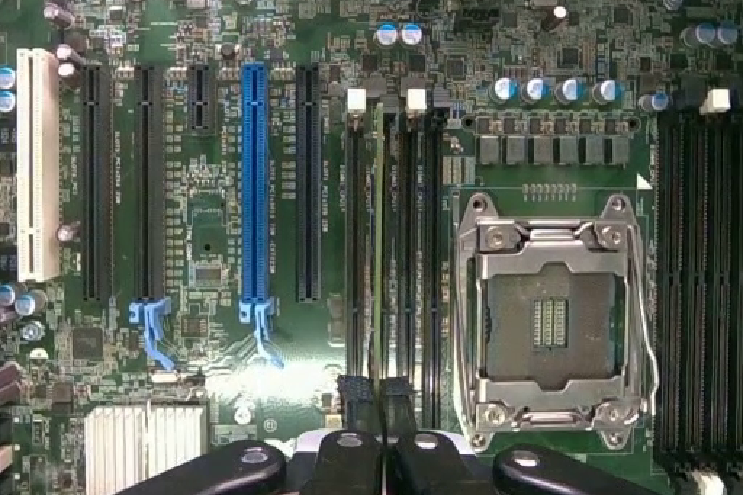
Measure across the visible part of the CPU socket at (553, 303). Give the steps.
True span: about 8.4 cm
Edge pixels: (553, 219), (555, 429)
Span in pixels = sqrt((555 - 553)^2 + (429 - 219)^2) = 210 px
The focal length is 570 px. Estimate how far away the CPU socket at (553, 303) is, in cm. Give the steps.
Distance = focal length * true span / span in pixels = 570 * 8.4 / 210 = 22.8 cm
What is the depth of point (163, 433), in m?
0.22
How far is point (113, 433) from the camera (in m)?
0.22
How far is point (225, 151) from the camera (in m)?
0.23
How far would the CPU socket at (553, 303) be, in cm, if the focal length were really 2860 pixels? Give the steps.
Distance = focal length * true span / span in pixels = 2860 * 8.4 / 210 = 114.4 cm
